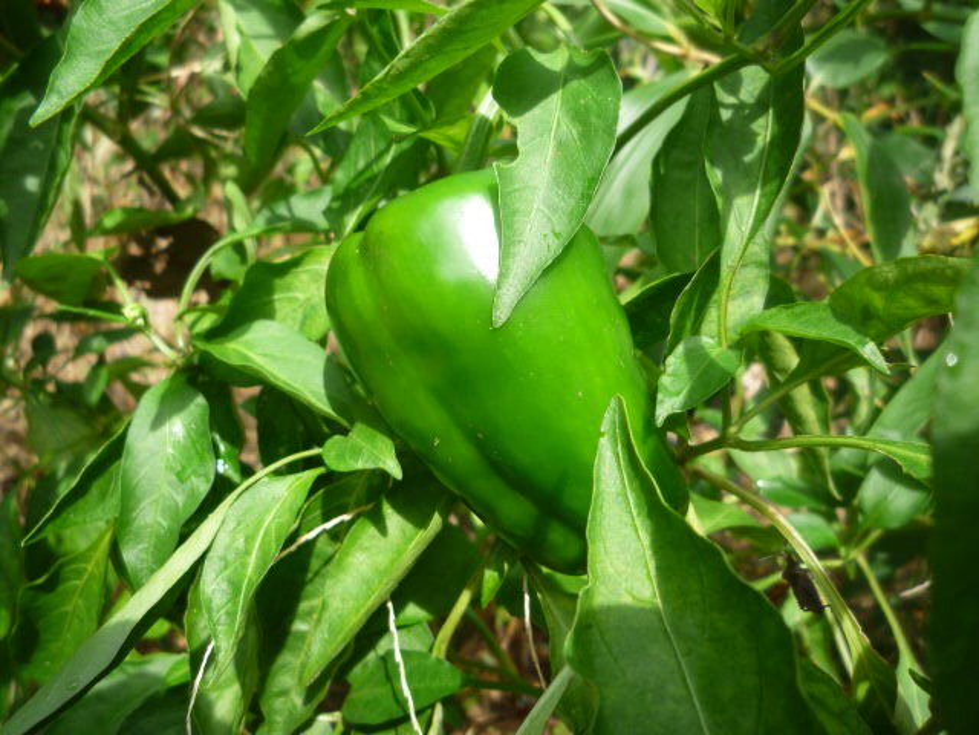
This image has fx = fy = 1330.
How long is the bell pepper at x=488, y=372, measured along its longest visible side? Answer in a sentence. The true length of the bell pepper at x=488, y=372, not its pixel size, is 9.9 centimeters.
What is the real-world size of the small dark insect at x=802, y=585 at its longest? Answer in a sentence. Lengthwise, the small dark insect at x=802, y=585 comes in at around 1.8 centimeters.
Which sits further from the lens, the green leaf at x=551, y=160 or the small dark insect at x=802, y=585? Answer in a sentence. Between the green leaf at x=551, y=160 and the small dark insect at x=802, y=585, the one that lies farther from the camera is the small dark insect.
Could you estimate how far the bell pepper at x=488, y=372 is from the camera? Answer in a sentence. The bell pepper at x=488, y=372 lies at roughly 31.9 centimeters from the camera.
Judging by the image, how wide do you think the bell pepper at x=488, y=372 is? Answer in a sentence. To fit around the bell pepper at x=488, y=372, the fingers should spread 6.3 centimeters.
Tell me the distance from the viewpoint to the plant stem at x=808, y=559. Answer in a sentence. The range from the camera to the plant stem at x=808, y=559 is 34.0 centimeters.
